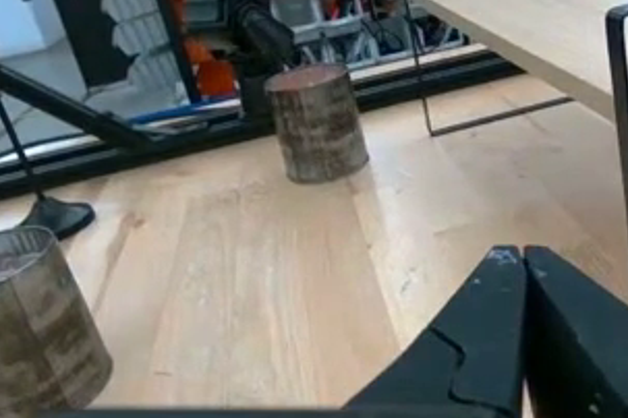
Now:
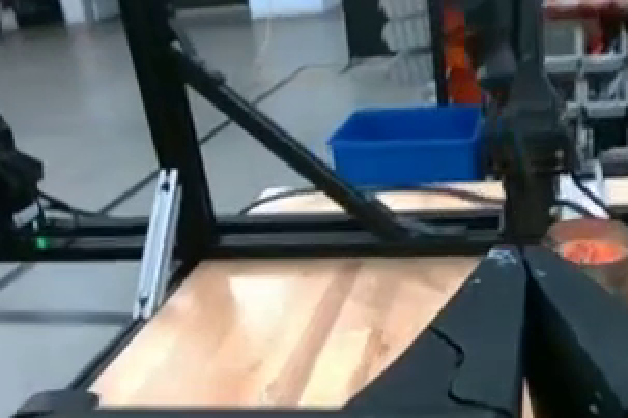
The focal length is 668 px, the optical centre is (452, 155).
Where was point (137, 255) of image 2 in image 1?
out of view
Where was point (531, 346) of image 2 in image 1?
on the gripper
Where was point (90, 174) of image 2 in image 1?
out of view
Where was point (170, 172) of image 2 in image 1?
out of view
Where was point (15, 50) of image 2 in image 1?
out of view
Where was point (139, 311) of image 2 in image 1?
out of view
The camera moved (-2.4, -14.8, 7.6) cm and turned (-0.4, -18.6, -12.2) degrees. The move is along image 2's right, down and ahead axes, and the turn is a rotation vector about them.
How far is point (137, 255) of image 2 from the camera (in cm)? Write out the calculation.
Match in image 1: out of view, so can't triangulate
Estimated depth ≈ 75.1 cm
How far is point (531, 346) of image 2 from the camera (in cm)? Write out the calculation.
Match in image 1: it moves with the camera, so can't triangulate
Estimated depth ≈ 8.4 cm
